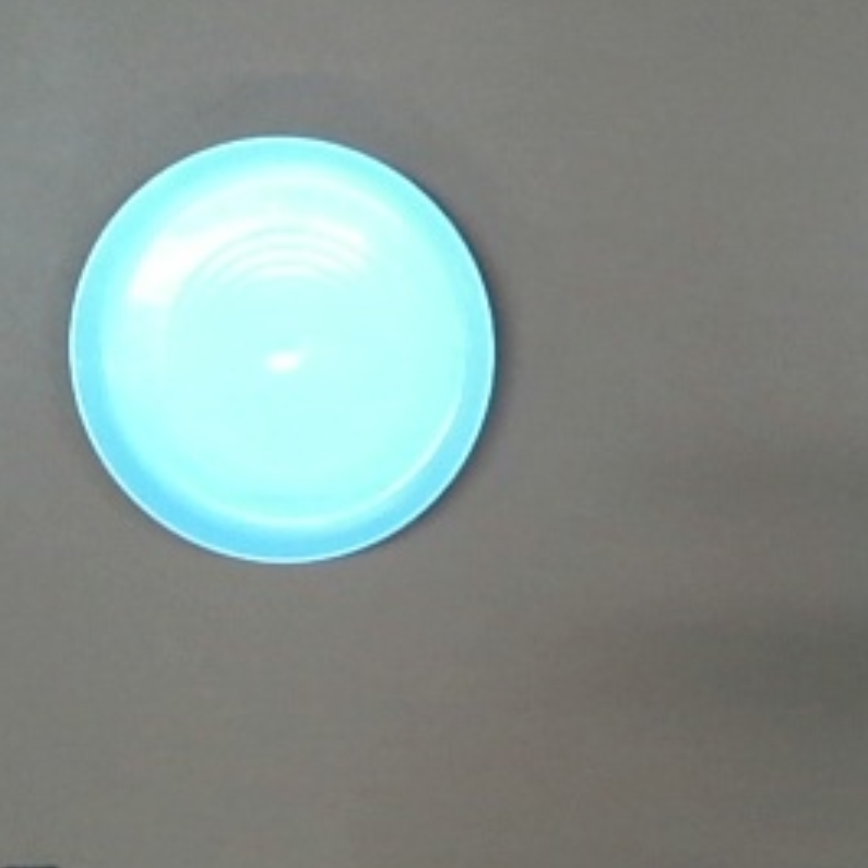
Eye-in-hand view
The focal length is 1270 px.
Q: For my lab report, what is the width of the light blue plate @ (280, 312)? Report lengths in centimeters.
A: 18.5
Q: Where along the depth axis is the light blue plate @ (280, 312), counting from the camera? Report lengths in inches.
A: 22.2
